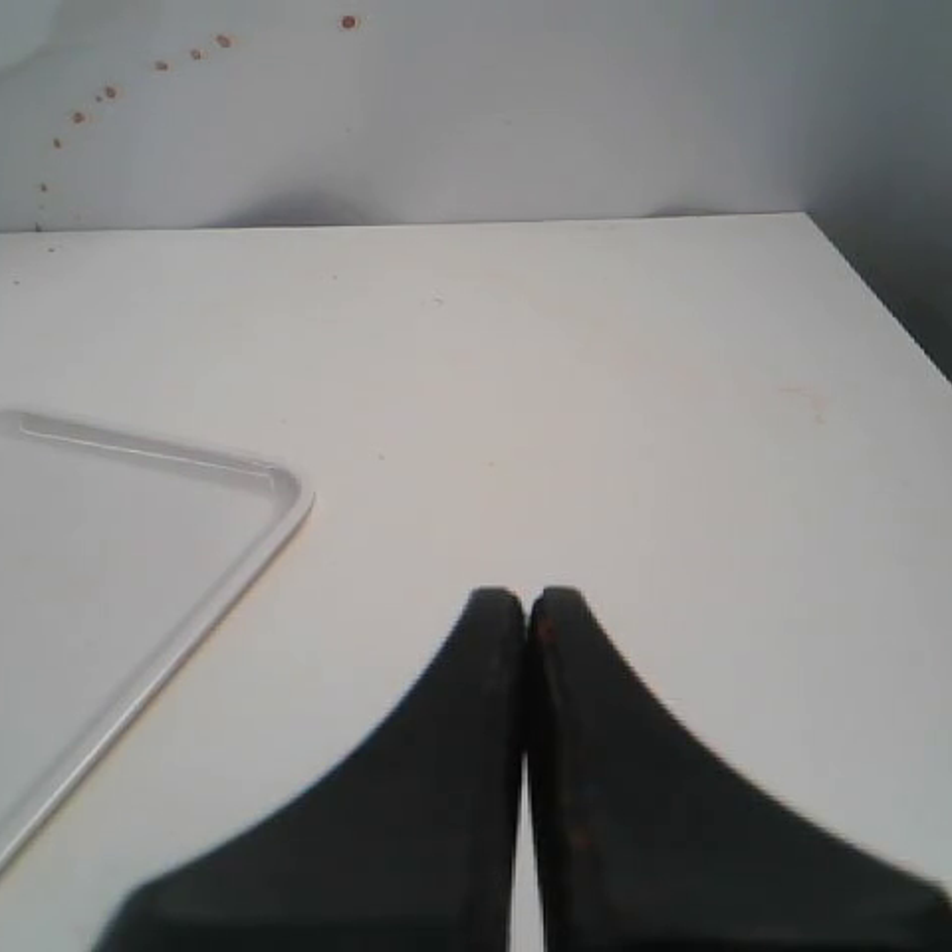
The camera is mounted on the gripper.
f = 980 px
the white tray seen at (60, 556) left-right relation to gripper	left
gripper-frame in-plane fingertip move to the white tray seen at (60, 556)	left 18cm; down 12cm
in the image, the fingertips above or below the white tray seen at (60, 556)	below
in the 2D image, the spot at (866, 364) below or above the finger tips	above
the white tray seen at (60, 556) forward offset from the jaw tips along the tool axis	26cm
